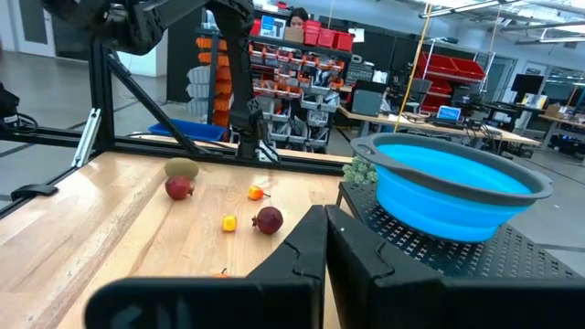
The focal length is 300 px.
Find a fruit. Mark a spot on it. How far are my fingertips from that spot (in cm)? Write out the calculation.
Where the fingertips would meet: at (322, 217), depth ≈ 10.9 cm
Fruit: at (269, 219), depth ≈ 51.7 cm
Ahead = object depth - fingertip depth = 51.7 - 10.9 = 40.8 cm
Right of the fingertips ≈ -5.4 cm
Down from the fingertips ≈ 7.3 cm
Total distance = √(ahead² + right² + down²) = √(40.8² + (-5.4)² + 7.3²) = 41.8 cm
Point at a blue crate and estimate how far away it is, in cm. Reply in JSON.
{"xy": [207, 132], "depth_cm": 256.2}
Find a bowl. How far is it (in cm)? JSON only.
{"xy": [453, 190], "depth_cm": 27.2}
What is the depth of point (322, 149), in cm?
260.4
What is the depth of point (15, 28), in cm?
462.2
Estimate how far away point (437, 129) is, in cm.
248.5
